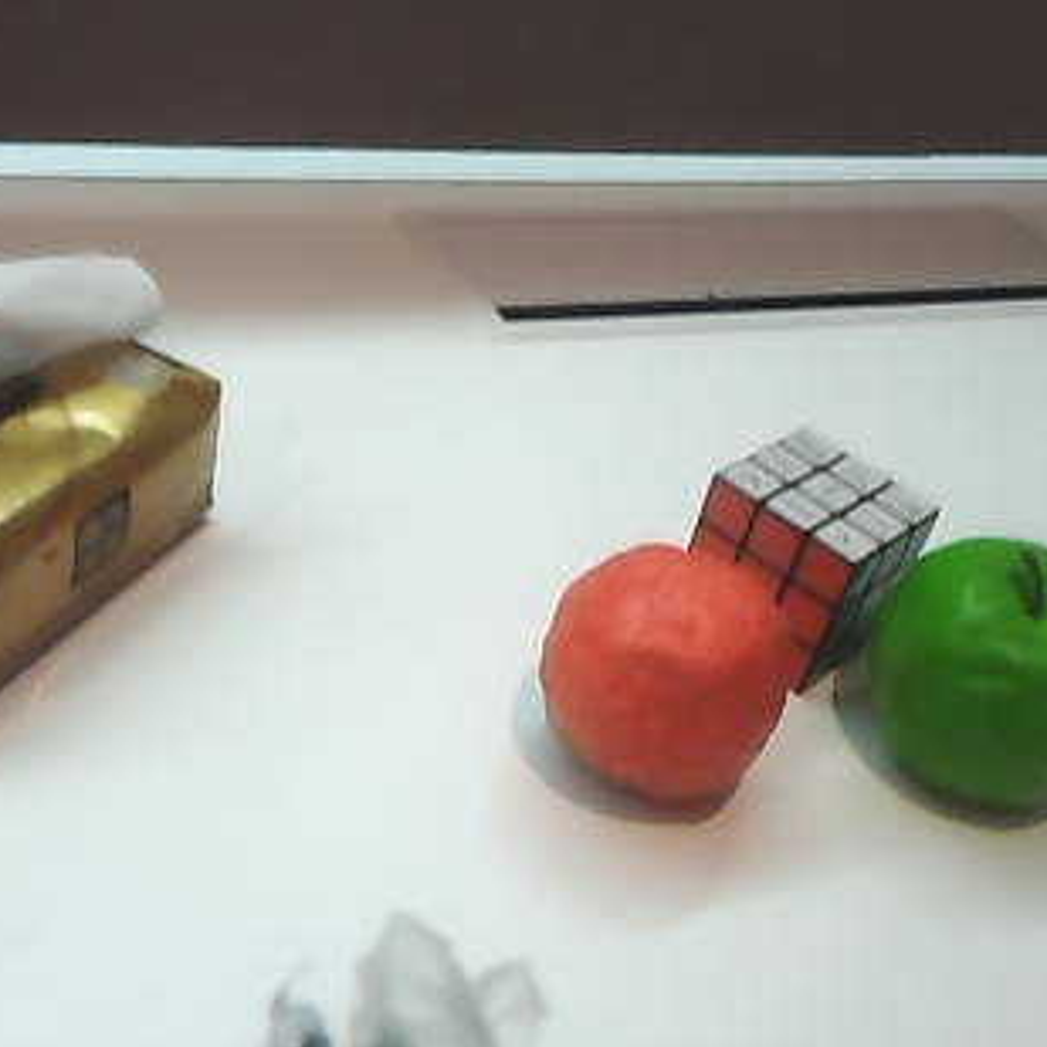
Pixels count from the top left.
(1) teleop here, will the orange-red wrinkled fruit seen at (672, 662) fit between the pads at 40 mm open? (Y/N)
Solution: N
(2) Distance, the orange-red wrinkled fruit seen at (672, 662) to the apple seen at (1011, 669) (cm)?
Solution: Looks like 10.5 cm.
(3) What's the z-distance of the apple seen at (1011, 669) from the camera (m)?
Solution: It's roughly 0.447 m from the lens.
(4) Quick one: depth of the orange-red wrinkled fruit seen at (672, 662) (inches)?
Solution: Roughly 16.5 in from the viewpoint.
